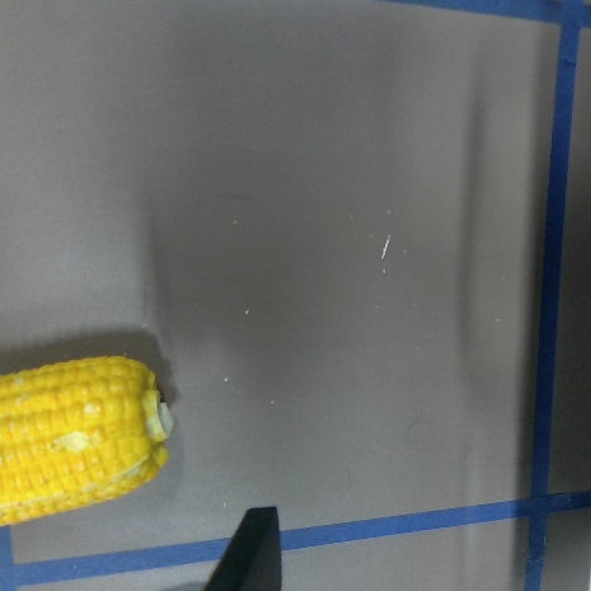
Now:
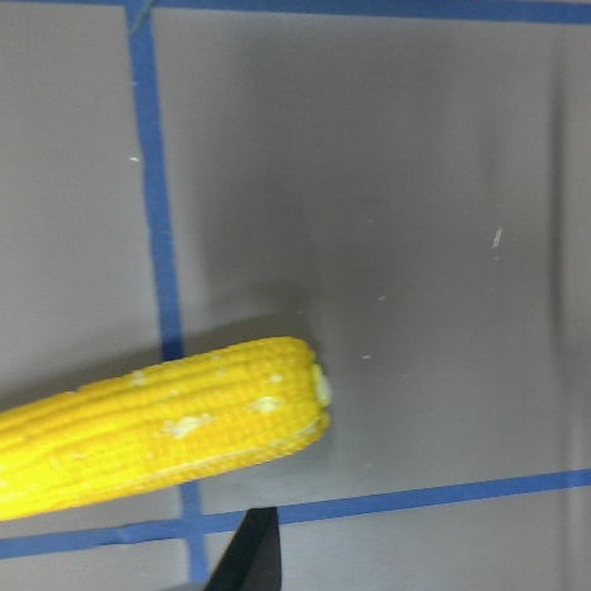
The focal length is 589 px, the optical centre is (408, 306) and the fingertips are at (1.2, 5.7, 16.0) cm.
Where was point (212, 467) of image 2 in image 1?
[7, 515]
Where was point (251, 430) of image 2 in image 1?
[54, 472]
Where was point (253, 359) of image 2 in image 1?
[65, 384]
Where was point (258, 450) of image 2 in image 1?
[65, 496]
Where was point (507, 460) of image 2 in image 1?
[388, 497]
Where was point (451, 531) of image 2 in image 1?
[321, 577]
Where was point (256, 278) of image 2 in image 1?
[92, 285]
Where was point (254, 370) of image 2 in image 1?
[65, 398]
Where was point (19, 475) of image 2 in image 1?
out of view
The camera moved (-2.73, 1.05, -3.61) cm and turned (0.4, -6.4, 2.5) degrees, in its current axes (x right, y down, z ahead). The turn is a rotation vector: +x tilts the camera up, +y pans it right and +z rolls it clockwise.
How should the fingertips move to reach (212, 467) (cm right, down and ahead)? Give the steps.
In image 1: (7, 515)
Lens distortion: small
Without the rotation = (7, 515) rotated by (-0.4, 6.4, -2.5) degrees = (105, 521)
Parallax in x = 105 - 212 = -107 px
Pixels from centre = 105 - 408 = -303 px
Depth = (focal length × move right - pixels from centre × move ahead) / parallax = (589 × (-2.73) - (-303) × (-3.61)) / (-107) = (-1607.97 - 1093.83) / (-107) = -2701.8 / (-107) = 25.3 cm
Right of the camera = (x - centre x) × depth / focal length = (212 - 408) × 25.3 / 589 = -8.4 cm
Down from the camera = (y - centre y) × depth / focal length = (467 - 306) × 25.3 / 589 = 6.9 cm
Offset = (right, down, depth) - fingertips = (-8.4, 6.9, 25.3) - (1.2, 5.7, 16.0) = (-9.6, 1.2, 9.3) cm
If I closed now, would that point be between the fingertips? no
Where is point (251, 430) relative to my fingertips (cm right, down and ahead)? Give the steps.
In image 1: (54, 472)
Lens distortion: small
Without the rotation = (54, 472) rotated by (-0.4, 6.4, -2.5) degrees = (145, 480)
Parallax in x = 145 - 251 = -106 px
Pixels from centre = 145 - 408 = -263 px
Depth = (focal length × move right - pixels from centre × move ahead) / parallax = (589 × (-2.73) - (-263) × (-3.61)) / (-106) = (-1607.97 - 949.43) / (-106) = -2557.4 / (-106) = 24.1 cm
Right of the camera = (x - centre x) × depth / focal length = (251 - 408) × 24.1 / 589 = -6.4 cm
Down from the camera = (y - centre y) × depth / focal length = (430 - 306) × 24.1 / 589 = 5.1 cm
Offset = (right, down, depth) - fingertips = (-6.4, 5.1, 24.1) - (1.2, 5.7, 16.0) = (-7.6, -0.6, 8.1) cm
If I closed now, would that point be between the fingertips? no
